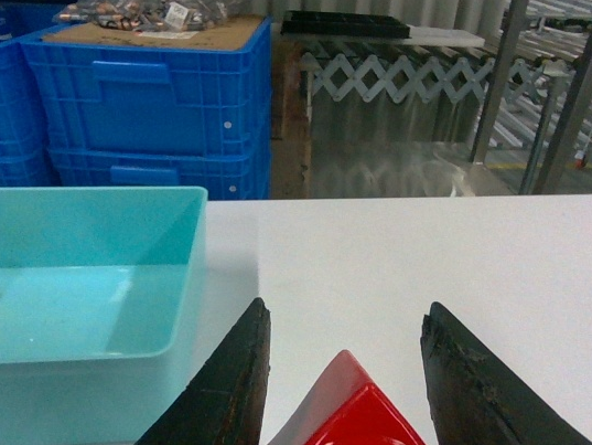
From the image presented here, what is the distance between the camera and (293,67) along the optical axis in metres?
1.15

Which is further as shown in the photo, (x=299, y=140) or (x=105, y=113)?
(x=299, y=140)

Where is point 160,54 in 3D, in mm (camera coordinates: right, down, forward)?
(-186, -230, 606)

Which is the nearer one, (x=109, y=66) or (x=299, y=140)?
(x=109, y=66)

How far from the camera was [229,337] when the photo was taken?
0.08 m

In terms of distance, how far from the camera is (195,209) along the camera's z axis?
486 mm

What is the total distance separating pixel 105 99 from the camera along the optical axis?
25.28 inches

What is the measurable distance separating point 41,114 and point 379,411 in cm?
74.8

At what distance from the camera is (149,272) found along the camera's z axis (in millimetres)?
505

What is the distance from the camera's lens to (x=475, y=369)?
0.08 meters

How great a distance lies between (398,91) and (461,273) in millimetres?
1174

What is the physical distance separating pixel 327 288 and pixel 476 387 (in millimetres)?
435

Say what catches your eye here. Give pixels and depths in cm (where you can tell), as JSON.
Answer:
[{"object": "blue box", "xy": [67, 384]}, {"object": "glossy red block", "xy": [352, 427], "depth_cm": 7.8}, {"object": "shelf", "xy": [584, 64], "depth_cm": 96.4}, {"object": "folding lattice barrier", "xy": [397, 78], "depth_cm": 157.8}, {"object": "white table", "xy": [474, 262]}]

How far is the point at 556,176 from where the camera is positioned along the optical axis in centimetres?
108.9

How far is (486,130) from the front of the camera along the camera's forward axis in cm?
141.4

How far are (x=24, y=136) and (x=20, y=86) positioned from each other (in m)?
0.07

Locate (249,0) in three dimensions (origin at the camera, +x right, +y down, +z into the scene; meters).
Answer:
(-0.097, -0.463, 0.917)

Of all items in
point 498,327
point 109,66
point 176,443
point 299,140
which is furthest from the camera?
point 299,140
